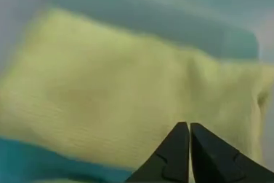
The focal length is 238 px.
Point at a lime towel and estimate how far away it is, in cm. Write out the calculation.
Pixel: (122, 86)
Opposite edges: (6, 67), (261, 134)
Size in pixels = √((261 - 6)² + (134 - 67)²) = 264 px
Real size ≈ 13.9 cm
Distance from the camera = focal length × real size / size in pixels = 238 × 13.9 / 264 = 12.5 cm
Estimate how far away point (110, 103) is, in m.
0.135
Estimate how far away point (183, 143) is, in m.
0.082
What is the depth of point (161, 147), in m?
0.080
